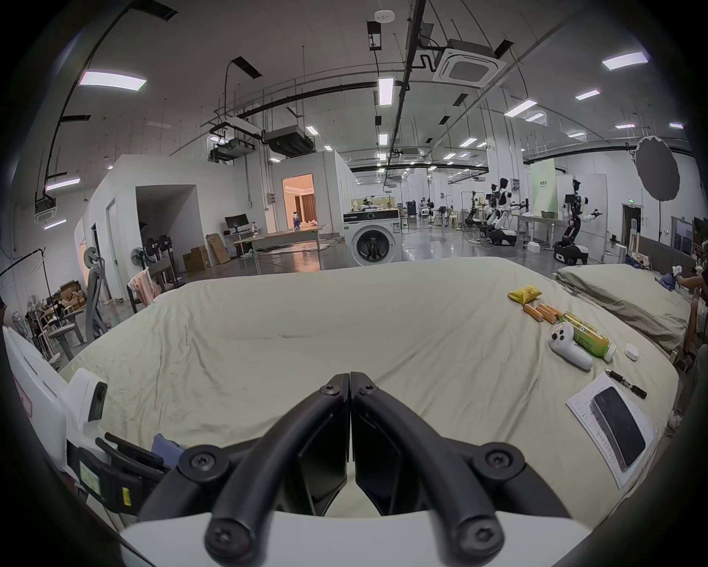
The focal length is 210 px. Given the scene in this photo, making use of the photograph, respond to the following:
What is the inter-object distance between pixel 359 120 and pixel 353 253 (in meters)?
7.612

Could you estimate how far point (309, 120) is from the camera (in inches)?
260.99

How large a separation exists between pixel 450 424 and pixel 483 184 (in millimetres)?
8865

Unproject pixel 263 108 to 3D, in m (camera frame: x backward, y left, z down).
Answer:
(-3.415, 2.098, -4.054)

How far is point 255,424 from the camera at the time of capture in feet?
0.870

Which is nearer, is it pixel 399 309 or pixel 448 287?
pixel 399 309

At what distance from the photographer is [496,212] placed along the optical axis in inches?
163.40

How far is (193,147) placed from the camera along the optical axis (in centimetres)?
497.7

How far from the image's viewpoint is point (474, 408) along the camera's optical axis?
0.253 m

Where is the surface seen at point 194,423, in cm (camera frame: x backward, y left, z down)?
(-24.3, 28.4, 24.7)

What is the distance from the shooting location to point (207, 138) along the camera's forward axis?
4.870 meters

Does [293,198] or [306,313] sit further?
[293,198]

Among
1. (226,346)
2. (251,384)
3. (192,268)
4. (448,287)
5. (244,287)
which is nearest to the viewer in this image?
(251,384)

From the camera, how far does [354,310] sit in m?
0.610

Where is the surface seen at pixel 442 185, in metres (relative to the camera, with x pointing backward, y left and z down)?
(-6.897, -3.330, -3.723)

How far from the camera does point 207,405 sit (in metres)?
0.286

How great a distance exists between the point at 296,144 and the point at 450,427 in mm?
6991

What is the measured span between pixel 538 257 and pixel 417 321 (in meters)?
4.235

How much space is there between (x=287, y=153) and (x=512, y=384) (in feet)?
24.554

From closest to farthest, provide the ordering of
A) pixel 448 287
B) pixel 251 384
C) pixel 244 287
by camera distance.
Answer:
pixel 251 384, pixel 448 287, pixel 244 287

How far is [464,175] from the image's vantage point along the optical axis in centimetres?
667.1

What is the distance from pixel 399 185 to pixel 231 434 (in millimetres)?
8300

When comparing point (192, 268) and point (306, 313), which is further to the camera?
point (192, 268)
